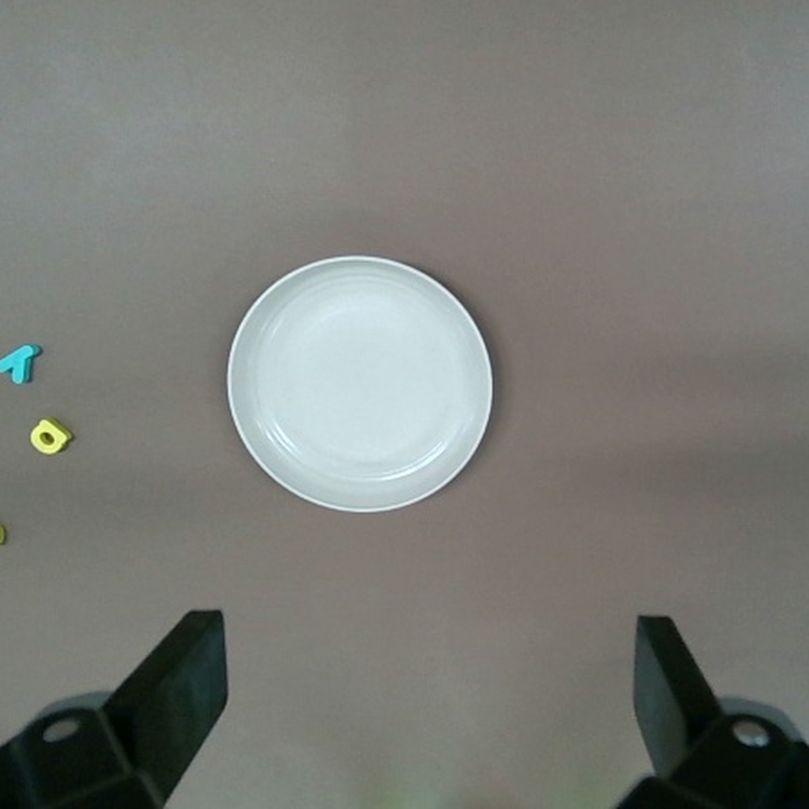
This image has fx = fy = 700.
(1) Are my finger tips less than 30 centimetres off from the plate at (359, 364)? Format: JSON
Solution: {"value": false}
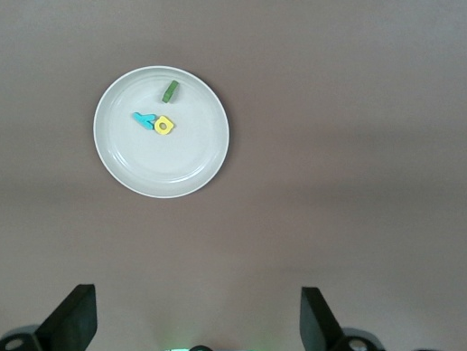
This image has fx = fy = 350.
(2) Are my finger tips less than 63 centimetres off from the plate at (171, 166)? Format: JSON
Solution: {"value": true}
